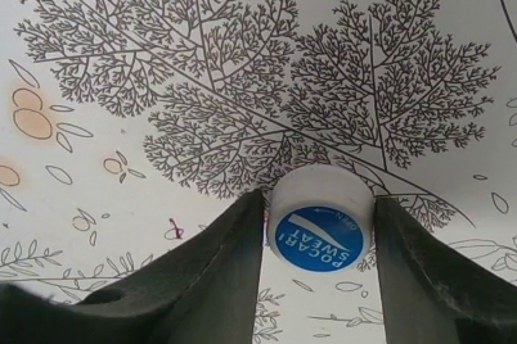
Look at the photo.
The white cap is at a depth of 135 mm.
